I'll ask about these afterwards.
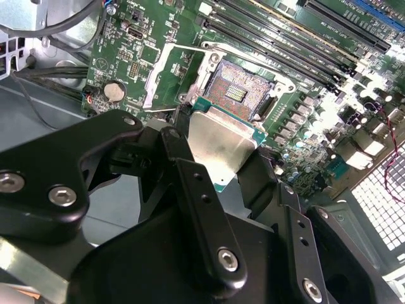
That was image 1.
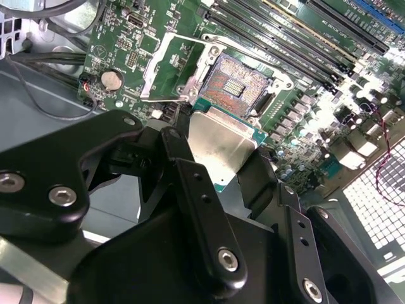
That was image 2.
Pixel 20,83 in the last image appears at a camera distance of twenty-five centimetres.
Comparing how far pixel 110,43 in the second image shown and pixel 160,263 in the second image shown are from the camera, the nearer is pixel 160,263 in the second image shown.
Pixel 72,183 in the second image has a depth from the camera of seven centimetres.
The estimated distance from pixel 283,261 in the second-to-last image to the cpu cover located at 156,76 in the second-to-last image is sixteen centimetres.
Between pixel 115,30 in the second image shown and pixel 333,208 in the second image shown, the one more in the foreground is pixel 115,30 in the second image shown.
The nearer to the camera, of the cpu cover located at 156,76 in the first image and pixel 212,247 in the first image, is pixel 212,247 in the first image.
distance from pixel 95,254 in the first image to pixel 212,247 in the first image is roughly three centimetres
